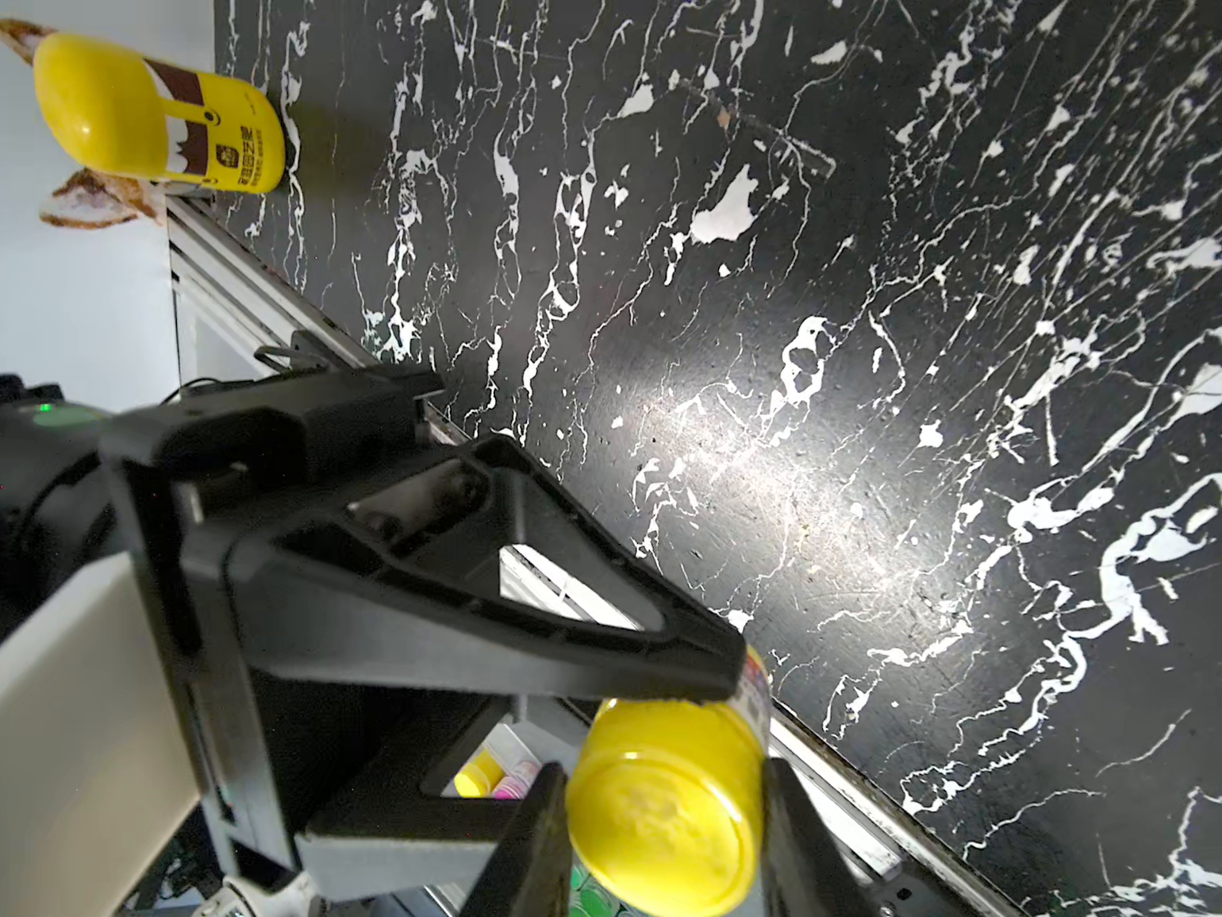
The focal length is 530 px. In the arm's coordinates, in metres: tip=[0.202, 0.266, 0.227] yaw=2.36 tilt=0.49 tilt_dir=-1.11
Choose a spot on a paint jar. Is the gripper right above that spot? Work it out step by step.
Paint jar: at (665, 788)
Going straight down, the gripper lands at: (675, 788)
Error right in the picture ≈ 0.004 m
Error up in the picture ≈ 0.013 m
Picture right, in the arm's axes = (cos(yaw), sin(yaw)) = (cos(2.36), sin(2.36)) = (-0.710, 0.704)
Picture up, in the arm's axes = (-sin(yaw), cos(yaw)) = (-0.704, -0.710)
Move = error right × picture right + error up × picture up = 0.004 × (-0.710, 0.704) + 0.013 × (-0.704, -0.710) = (-0.012, -0.006) m
Goal = tip + move = (0.202, 0.266) + (-0.012, -0.006) = (0.190, 0.260) m
Distance to move = √((-0.012)² + (-0.006)²) = 0.013 m
Lined up (within 0.02 m)? 0.013 < 0.02, so yes
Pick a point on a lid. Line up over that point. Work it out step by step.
Lid: at (659, 838)
Going straight down, the gripper lands at: (675, 788)
Error right in the picture ≈ 0.004 m
Error up in the picture ≈ 0.004 m
Picture right, in the arm's axes = (cos(yaw), sin(yaw)) = (cos(2.36), sin(2.36)) = (-0.710, 0.704)
Picture up, in the arm's axes = (-sin(yaw), cos(yaw)) = (-0.704, -0.710)
Move = error right × picture right + error up × picture up = 0.004 × (-0.710, 0.704) + 0.004 × (-0.704, -0.710) = (-0.006, 0.000) m
Goal = tip + move = (0.202, 0.266) + (-0.006, 0.000) = (0.196, 0.266) m
Distance to move = √((-0.006)² + 0.000²) = 0.006 m
Already lined up (within 0.02 m)? 0.006 < 0.02, so yes
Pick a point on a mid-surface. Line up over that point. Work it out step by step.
Mid-surface: at (956, 315)
Going straight down, the gripper lands at: (675, 788)
Error right in the picture ≈ 0.032 m
Error up in the picture ≈ 0.073 m
Picture right, in the arm's axes = (cos(yaw), sin(yaw)) = (cos(2.36), sin(2.36)) = (-0.710, 0.704)
Picture up, in the arm's axes = (-sin(yaw), cos(yaw)) = (-0.704, -0.710)
Move = error right × picture right + error up × picture up = 0.032 × (-0.710, 0.704) + 0.073 × (-0.704, -0.710) = (-0.074, -0.029) m
Goal = tip + move = (0.202, 0.266) + (-0.074, -0.029) = (0.128, 0.237) m
Distance to move = √((-0.074)² + (-0.029)²) = 0.079 m
Already lined up (within 0.02 m)? 0.079 ≥ 0.02, so no
